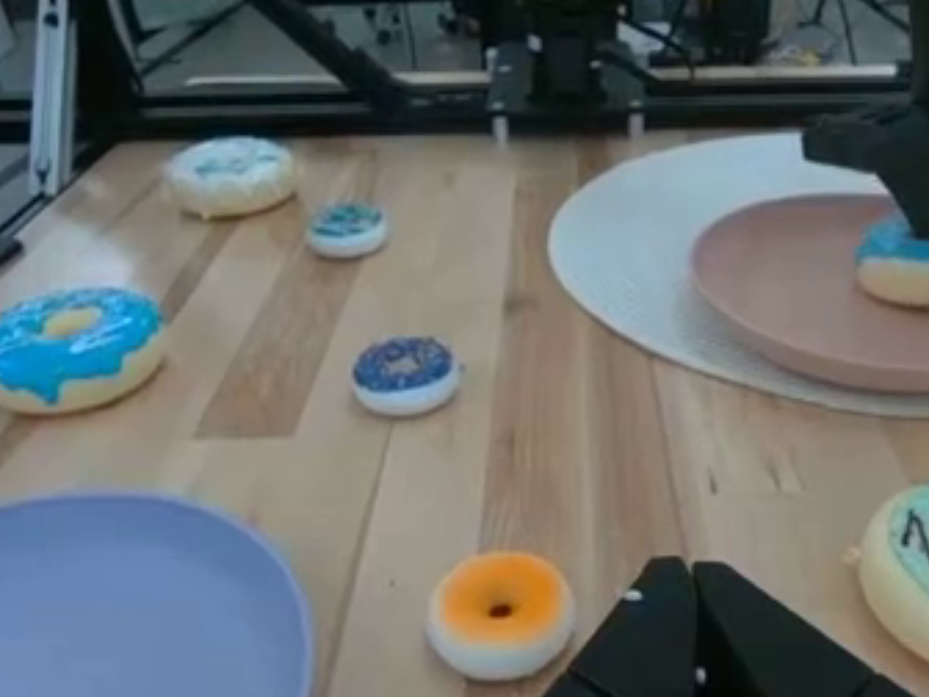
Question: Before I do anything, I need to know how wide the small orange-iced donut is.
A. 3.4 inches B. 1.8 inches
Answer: B. 1.8 inches

